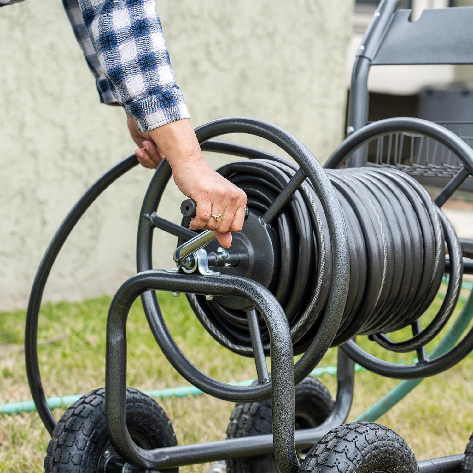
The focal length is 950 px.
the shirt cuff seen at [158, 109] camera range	4.9 feet
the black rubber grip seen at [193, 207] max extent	0.3 feet
